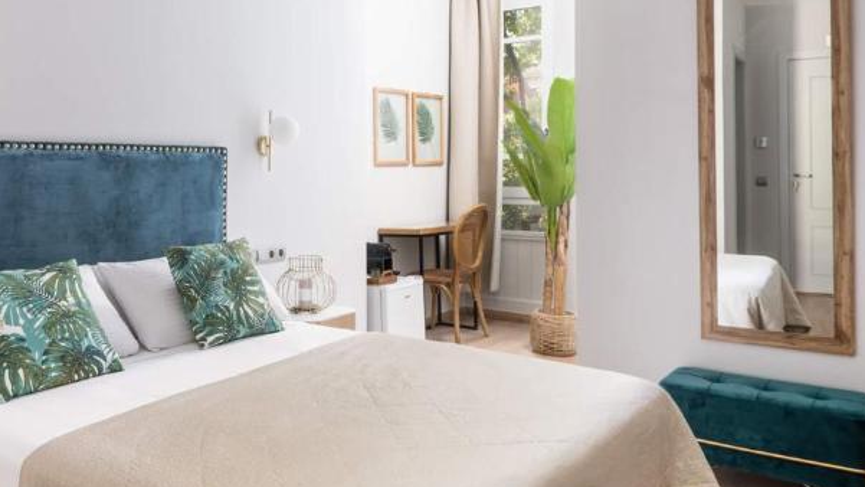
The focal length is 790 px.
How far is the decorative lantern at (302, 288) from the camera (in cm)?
372.5
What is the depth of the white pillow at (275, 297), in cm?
315.0
